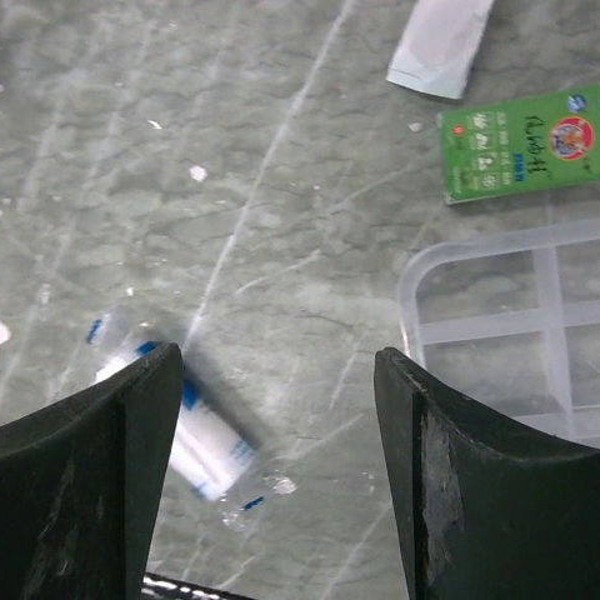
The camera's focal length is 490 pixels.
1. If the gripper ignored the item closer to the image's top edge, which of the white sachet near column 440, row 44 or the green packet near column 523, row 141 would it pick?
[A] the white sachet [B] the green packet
[B] the green packet
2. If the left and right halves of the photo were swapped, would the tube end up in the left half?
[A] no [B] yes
[A] no
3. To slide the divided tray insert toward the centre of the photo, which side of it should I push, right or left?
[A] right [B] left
[A] right
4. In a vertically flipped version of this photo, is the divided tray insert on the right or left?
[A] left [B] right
[B] right
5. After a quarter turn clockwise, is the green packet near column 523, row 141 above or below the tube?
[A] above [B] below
[B] below
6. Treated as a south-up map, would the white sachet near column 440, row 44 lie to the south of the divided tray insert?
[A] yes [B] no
[A] yes
